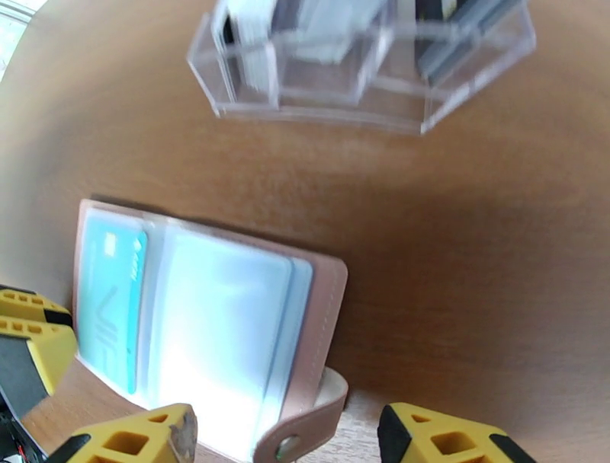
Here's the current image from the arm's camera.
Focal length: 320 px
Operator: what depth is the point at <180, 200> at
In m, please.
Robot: It's roughly 0.142 metres from the lens.
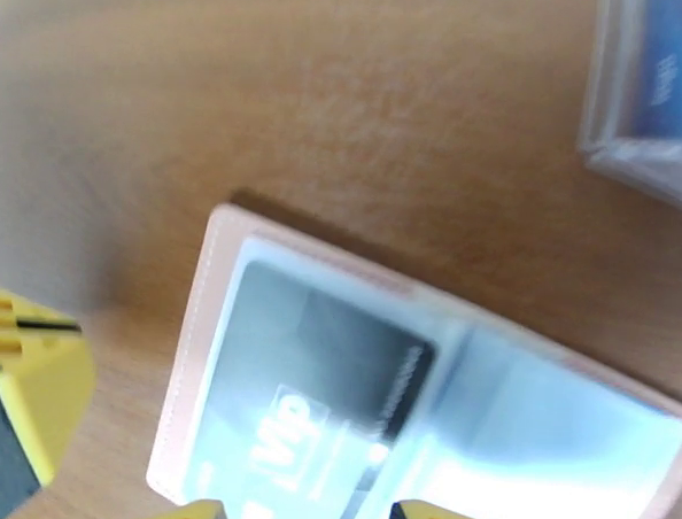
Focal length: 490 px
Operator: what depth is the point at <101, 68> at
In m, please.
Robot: It's roughly 0.147 metres from the lens.
